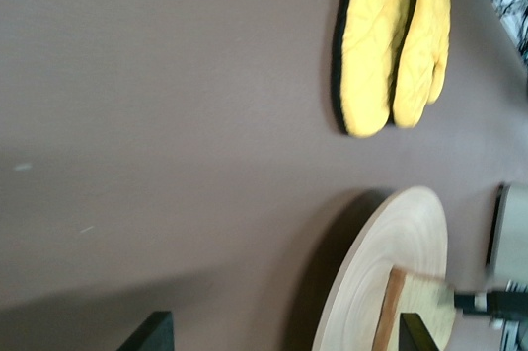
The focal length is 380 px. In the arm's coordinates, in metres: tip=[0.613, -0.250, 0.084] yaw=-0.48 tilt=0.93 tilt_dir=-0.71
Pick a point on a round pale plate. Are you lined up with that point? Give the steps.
Round pale plate: at (404, 235)
Spot straight below the gripper: (166, 260)
Gap right in the picture ≈ 0.268 m
Gap up in the picture ≈ -0.077 m (measured parallel to the ground, though from here the point appears above the landing spot)
Picture right, in the arm's axes = (cos(yaw), sin(yaw)) = (cos(-0.48), sin(-0.48)) = (0.887, -0.462)
Picture up, in the arm's axes = (-sin(yaw), cos(yaw)) = (0.462, 0.887)
Move = gap right × picture right + gap up × picture up = 0.268 × (0.887, -0.462) + (-0.077) × (0.462, 0.887) = (0.202, -0.192) m
Goal = tip + move = (0.613, -0.250) + (0.202, -0.192) = (0.815, -0.442) m
Length of the move = √(0.202² + (-0.192)²) = 0.279 m
Lined up (within 0.02 m)? 0.279 ≥ 0.02, so no
